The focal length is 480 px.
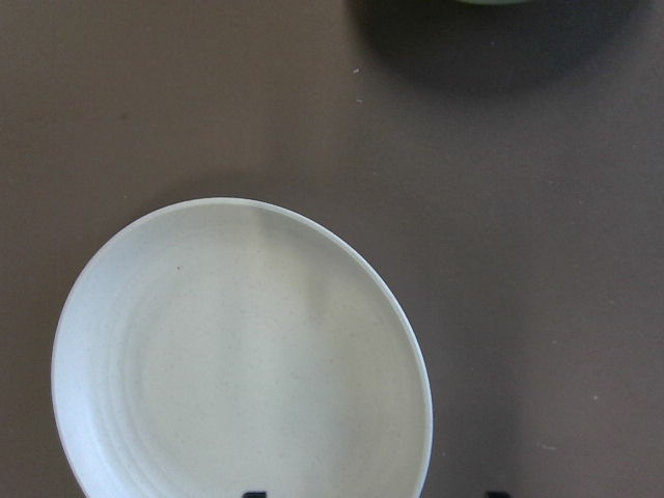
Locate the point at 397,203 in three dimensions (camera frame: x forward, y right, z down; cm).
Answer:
(23.7, 3.2, -2.2)

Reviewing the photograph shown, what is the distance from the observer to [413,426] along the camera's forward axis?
22.7 cm

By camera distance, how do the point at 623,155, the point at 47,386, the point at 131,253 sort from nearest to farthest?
the point at 623,155 → the point at 131,253 → the point at 47,386

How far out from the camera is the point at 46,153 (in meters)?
0.28

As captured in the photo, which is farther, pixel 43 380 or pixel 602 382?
pixel 43 380

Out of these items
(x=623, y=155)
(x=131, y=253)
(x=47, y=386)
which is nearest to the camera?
(x=623, y=155)

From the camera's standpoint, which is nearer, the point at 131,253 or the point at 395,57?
the point at 395,57

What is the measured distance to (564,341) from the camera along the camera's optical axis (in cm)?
22.3

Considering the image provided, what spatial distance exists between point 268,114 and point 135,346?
0.487 feet

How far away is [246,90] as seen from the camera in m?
0.25

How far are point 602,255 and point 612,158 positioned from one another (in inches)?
1.72

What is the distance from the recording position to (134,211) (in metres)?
0.27

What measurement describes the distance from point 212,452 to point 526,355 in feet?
0.58

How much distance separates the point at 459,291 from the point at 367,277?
0.151ft

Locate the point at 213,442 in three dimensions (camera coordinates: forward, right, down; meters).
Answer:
(0.268, -0.067, 0.109)

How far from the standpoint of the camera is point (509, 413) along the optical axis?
232 mm

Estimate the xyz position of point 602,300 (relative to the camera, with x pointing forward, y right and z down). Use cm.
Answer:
(21.8, 12.2, 2.4)

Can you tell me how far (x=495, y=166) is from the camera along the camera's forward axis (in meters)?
0.23

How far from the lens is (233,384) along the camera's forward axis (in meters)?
0.26

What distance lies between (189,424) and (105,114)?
181 mm

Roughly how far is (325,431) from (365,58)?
19.1cm

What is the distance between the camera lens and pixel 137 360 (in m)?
0.27
